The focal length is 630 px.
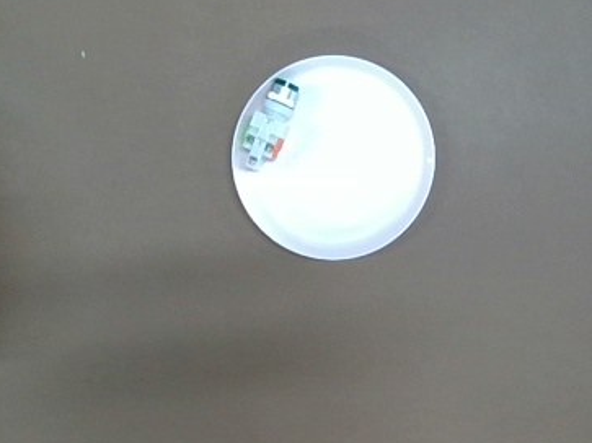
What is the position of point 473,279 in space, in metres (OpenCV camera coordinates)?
(0.170, 0.055, 0.591)

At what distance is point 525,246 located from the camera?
585 millimetres

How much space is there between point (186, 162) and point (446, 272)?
267 mm

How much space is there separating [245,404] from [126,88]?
0.323m

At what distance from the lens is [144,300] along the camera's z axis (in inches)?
24.31

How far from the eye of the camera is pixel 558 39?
0.567m

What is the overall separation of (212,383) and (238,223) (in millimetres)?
160

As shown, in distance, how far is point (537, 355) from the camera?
59.3 cm

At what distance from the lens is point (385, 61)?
22.91 inches

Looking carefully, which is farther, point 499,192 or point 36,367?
point 36,367

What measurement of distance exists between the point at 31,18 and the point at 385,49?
32.8cm

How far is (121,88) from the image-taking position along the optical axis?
1.975ft

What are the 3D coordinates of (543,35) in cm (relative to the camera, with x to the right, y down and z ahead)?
(22.7, -17.1, 56.8)

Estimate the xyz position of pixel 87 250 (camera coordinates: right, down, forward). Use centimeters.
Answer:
(-19.9, 2.8, 61.8)

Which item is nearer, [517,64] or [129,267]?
[517,64]

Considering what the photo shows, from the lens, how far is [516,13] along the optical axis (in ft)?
1.864

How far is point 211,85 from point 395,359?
31.3 cm

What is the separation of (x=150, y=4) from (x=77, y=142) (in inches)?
5.73

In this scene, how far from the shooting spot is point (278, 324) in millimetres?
609

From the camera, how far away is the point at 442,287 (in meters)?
0.594
